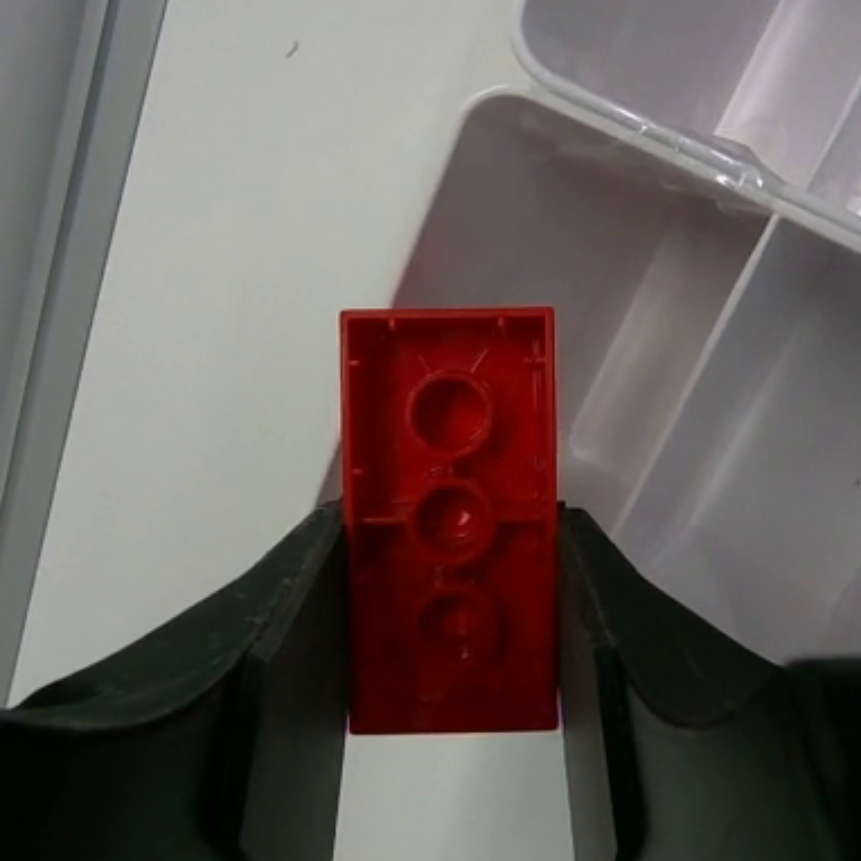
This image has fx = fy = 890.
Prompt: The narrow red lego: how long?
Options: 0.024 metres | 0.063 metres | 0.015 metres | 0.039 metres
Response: 0.063 metres

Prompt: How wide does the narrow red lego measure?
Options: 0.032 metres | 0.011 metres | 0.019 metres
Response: 0.032 metres

